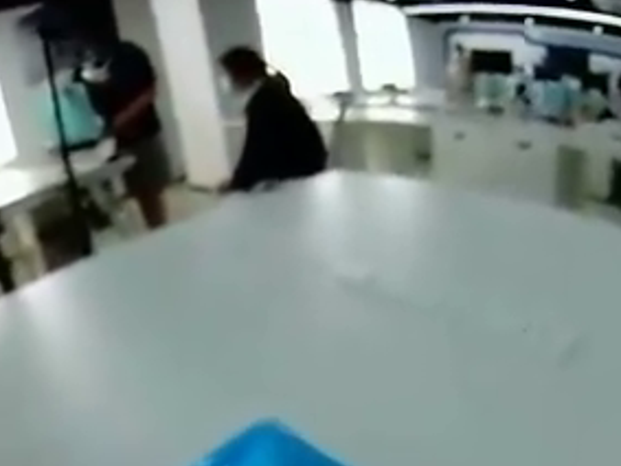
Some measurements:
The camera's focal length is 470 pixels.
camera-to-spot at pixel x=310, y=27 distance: 4.9m
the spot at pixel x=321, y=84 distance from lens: 5.2m
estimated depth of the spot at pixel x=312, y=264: 0.6m
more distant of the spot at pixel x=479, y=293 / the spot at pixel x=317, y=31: The spot at pixel x=317, y=31
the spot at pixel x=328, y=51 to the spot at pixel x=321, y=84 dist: 0.4m
